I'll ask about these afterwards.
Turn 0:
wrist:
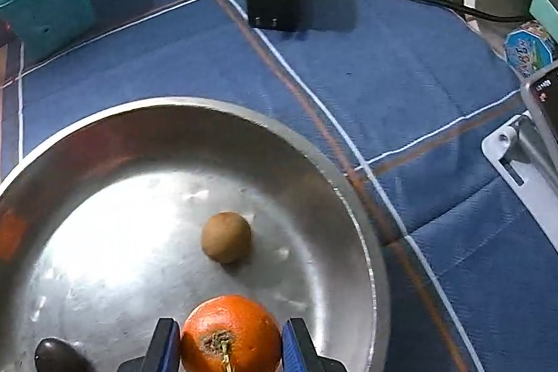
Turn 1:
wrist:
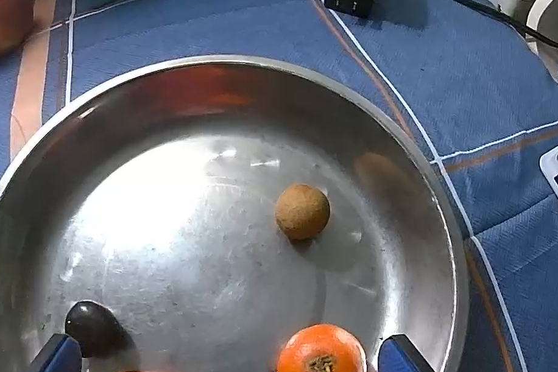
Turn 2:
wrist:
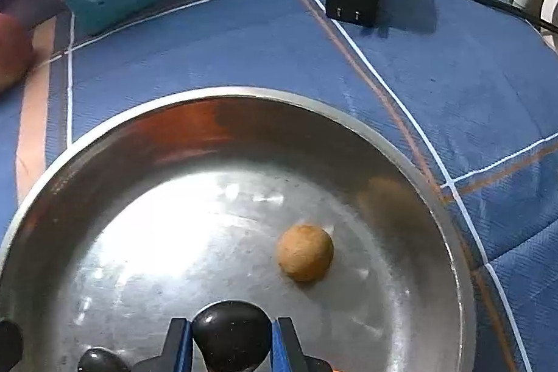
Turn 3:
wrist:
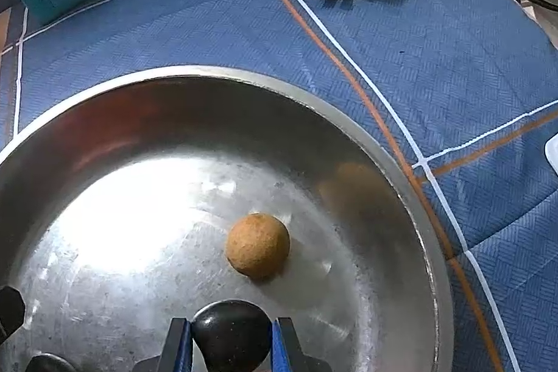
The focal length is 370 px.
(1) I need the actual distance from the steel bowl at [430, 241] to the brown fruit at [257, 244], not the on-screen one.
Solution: 6.5 cm.
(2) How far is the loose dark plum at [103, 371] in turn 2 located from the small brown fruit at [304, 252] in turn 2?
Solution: 10.5 cm.
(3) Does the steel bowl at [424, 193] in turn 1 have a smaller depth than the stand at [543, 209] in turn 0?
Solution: Yes.
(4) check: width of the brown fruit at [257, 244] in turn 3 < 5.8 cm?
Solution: Yes.
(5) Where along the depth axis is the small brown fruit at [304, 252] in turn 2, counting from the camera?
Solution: 15.6 cm.
